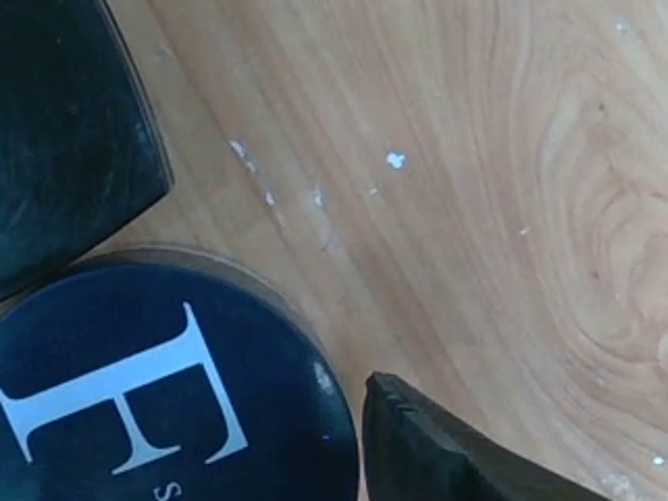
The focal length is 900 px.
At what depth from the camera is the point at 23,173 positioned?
12.5 centimetres

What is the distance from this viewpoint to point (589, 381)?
162mm

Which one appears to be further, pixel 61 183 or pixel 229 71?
pixel 229 71

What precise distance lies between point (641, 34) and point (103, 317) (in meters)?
0.098

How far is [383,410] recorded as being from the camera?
0.136 m

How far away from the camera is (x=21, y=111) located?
124 mm

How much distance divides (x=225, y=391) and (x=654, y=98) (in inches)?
3.37

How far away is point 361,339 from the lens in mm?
156

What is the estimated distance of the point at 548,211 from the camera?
6.19 inches

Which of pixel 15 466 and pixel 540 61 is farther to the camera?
pixel 540 61

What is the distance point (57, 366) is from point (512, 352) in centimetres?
7.8

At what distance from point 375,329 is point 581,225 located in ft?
0.125

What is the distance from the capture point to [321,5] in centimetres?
14.8

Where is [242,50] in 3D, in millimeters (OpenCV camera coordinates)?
(-15, -33, 147)

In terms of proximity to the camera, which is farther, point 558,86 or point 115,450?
point 558,86

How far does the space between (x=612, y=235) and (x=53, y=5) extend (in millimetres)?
98

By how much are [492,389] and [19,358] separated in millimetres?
81

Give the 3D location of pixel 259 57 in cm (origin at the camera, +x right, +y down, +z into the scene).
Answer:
(-1.3, -3.2, 14.8)

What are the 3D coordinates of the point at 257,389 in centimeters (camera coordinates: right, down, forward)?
(-1.1, 2.0, 12.9)

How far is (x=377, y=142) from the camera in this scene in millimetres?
152

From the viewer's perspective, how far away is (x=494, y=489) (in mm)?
97
